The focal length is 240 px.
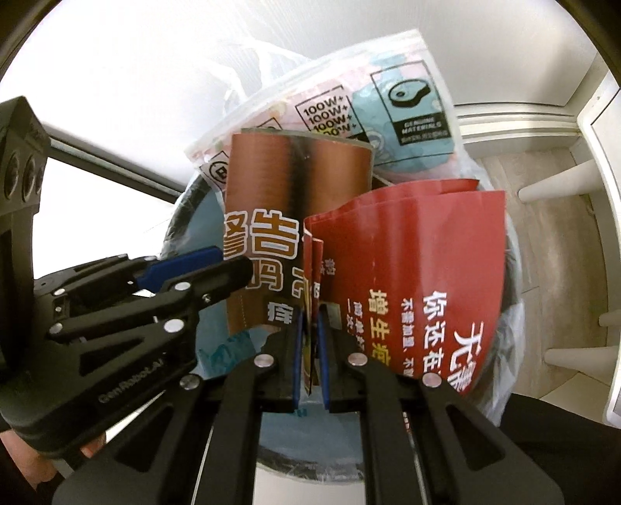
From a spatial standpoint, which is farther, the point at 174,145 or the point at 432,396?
the point at 174,145

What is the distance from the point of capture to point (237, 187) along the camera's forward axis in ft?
0.330

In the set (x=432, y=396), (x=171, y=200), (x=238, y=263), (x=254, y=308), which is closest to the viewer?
(x=432, y=396)

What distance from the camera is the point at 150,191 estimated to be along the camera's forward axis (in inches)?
13.97

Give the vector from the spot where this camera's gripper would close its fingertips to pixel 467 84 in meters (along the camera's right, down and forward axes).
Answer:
(0.238, -0.294, 0.091)

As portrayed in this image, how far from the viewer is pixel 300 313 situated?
0.111 metres

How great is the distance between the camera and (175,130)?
0.261 metres

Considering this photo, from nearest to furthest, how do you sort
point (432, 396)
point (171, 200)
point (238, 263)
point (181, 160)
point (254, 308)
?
point (432, 396)
point (238, 263)
point (254, 308)
point (181, 160)
point (171, 200)

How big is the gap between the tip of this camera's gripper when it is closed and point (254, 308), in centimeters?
3.2

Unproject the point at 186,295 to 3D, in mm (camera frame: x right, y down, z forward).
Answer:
(-40, 13, 70)

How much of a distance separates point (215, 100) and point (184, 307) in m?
0.279

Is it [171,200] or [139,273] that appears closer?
[139,273]

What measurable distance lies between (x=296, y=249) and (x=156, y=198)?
1.332 feet

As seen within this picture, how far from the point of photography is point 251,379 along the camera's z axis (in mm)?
66

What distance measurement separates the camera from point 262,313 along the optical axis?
0.124 meters

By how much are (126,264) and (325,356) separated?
0.104 metres

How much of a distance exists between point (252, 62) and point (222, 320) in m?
0.257

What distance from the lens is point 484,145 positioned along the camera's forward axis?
11.62 inches

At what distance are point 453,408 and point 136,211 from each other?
1.794 ft

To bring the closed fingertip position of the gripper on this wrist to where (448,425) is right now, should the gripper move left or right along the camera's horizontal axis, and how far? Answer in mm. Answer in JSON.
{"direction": "right", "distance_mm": 36}

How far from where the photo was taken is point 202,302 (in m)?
0.083

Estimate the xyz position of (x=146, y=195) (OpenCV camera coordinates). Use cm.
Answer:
(-30.1, -11.6, 35.8)

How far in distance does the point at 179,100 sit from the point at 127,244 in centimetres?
42.2

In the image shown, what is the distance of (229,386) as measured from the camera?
6.2cm

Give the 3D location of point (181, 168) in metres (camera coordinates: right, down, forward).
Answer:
(-0.219, -0.154, 0.351)

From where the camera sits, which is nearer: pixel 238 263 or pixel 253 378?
pixel 253 378

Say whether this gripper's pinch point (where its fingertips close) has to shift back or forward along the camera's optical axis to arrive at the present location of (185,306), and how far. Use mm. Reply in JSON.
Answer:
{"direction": "back", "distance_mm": 61}
